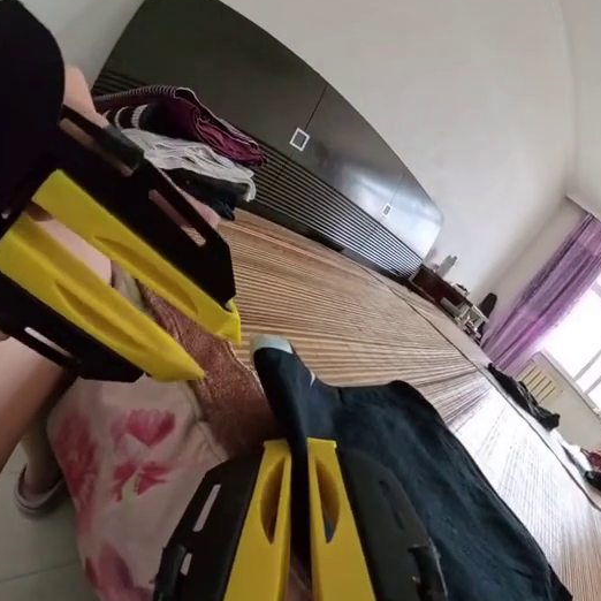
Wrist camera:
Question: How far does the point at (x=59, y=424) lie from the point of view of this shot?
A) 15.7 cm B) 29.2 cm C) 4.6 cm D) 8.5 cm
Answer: B

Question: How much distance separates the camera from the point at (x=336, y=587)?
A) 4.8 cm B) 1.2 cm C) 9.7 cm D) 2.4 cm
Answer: A

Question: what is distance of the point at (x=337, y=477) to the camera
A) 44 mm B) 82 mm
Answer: B

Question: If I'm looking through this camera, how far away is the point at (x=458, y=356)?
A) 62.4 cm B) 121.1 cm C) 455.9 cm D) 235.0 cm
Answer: B

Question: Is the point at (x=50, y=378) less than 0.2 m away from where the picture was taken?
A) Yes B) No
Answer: B

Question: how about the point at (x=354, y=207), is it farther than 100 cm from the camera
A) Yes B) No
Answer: A

